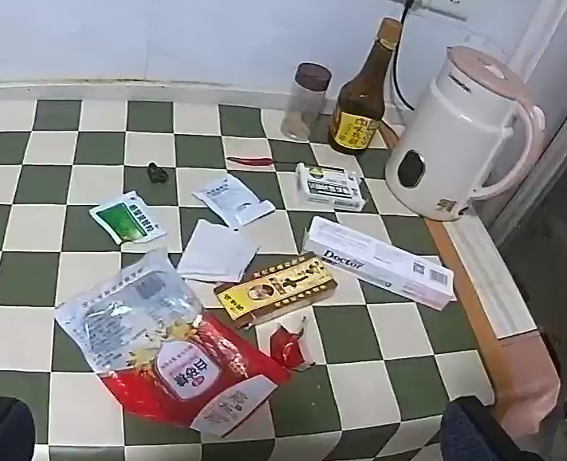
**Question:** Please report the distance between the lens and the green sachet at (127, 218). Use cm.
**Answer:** 59.2

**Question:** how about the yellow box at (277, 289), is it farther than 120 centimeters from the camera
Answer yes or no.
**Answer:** No

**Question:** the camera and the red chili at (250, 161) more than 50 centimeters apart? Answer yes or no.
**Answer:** Yes

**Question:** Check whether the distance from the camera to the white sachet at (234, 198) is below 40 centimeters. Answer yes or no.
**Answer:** No

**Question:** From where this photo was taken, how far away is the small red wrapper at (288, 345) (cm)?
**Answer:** 50.8

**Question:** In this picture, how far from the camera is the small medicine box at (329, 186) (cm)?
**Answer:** 70.9

